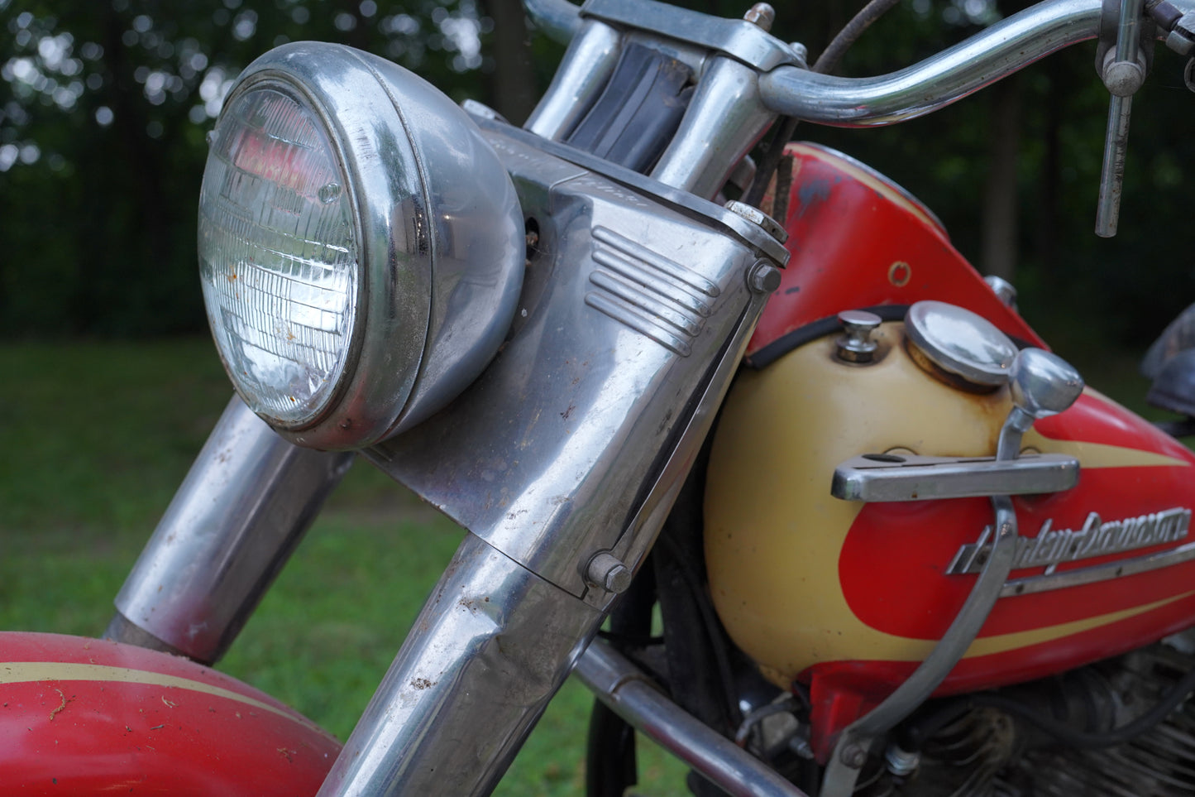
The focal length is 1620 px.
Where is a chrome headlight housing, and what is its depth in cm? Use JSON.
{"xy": [352, 247], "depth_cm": 77.1}
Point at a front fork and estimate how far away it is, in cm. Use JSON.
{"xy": [497, 472], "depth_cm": 80.9}
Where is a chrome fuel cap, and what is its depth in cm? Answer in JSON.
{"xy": [960, 343], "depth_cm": 95.0}
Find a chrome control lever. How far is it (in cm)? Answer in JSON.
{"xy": [1035, 395], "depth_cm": 89.2}
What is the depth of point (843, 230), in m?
0.994
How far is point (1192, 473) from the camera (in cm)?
106.4
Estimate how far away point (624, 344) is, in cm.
80.3
